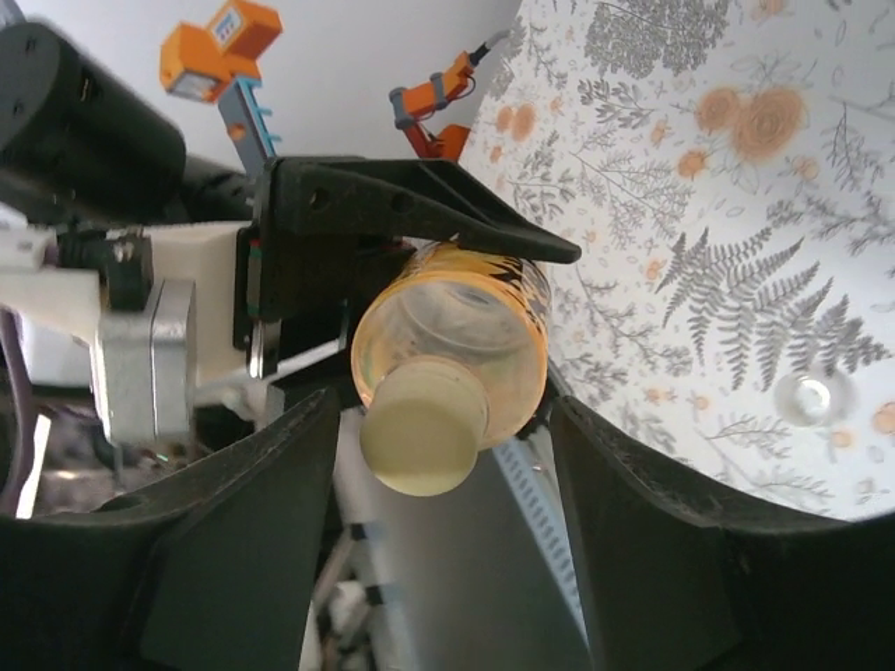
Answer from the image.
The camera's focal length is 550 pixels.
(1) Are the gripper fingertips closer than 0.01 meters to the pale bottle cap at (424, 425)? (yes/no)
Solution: no
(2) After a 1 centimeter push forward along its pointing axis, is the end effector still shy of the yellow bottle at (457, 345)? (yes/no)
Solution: yes
